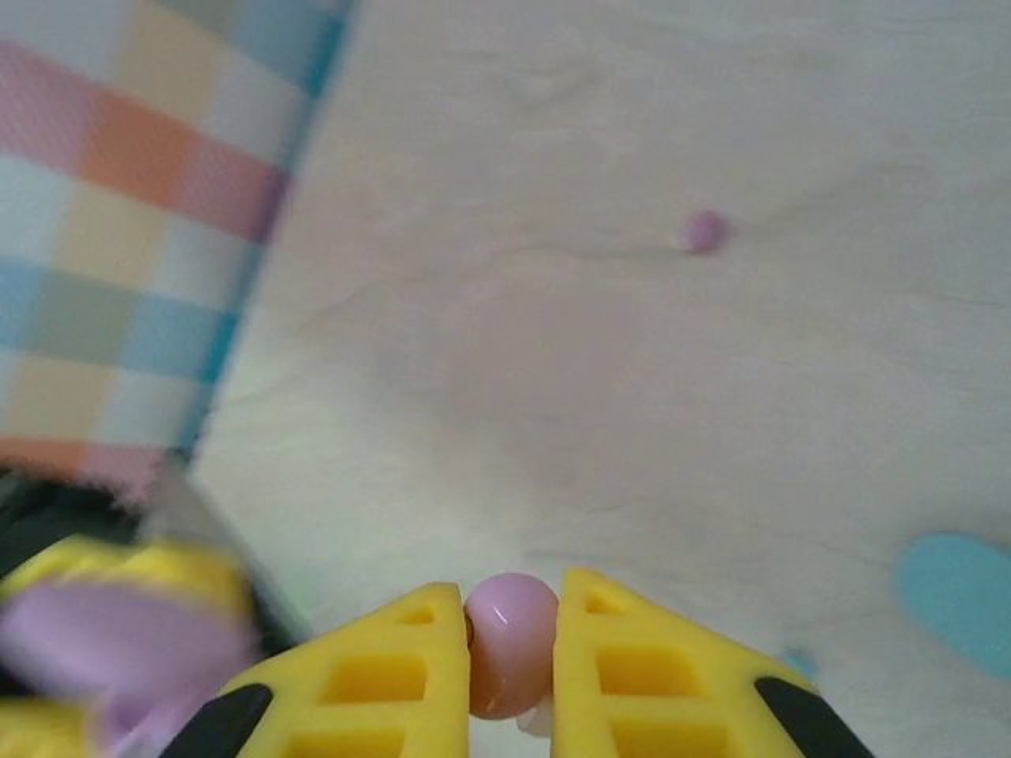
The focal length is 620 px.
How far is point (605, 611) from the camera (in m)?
0.08
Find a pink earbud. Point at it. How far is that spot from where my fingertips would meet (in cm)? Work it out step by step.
Where the fingertips would meet: pixel (508, 615), depth ~ 9.3 cm
Pink earbud: pixel (511, 640), depth ~ 8.1 cm
Forward = object depth - fingertip depth = 8.1 - 9.3 = -1.2 cm
Right of the fingertips ~ 0.0 cm
Down from the fingertips ~ -0.1 cm
Distance = sqrt(forward**2 + right**2 + down**2) = sqrt((-1.2)**2 + 0.0**2 + (-0.1)**2) = 1.2 cm
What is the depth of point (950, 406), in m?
0.26
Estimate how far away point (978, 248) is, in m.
0.26
